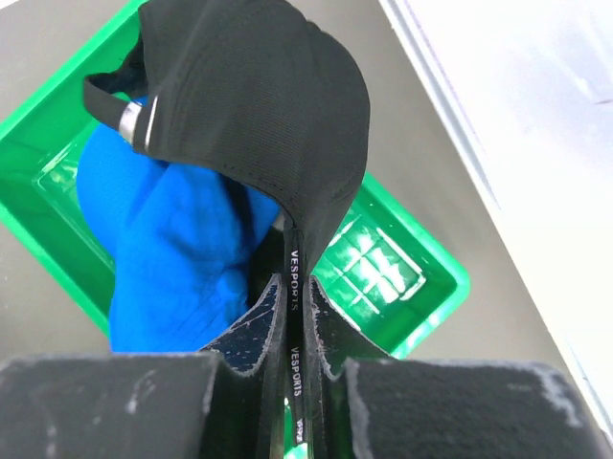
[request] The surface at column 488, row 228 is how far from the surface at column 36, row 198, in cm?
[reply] The distance is about 43.9 cm.
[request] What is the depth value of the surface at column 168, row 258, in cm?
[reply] I'd estimate 21.0 cm.
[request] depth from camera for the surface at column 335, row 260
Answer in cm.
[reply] Depth: 36.1 cm.
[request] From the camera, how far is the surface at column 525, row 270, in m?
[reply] That's 0.366 m.
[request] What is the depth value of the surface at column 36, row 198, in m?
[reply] The surface at column 36, row 198 sits about 0.354 m away.
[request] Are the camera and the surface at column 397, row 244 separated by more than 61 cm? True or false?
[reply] false
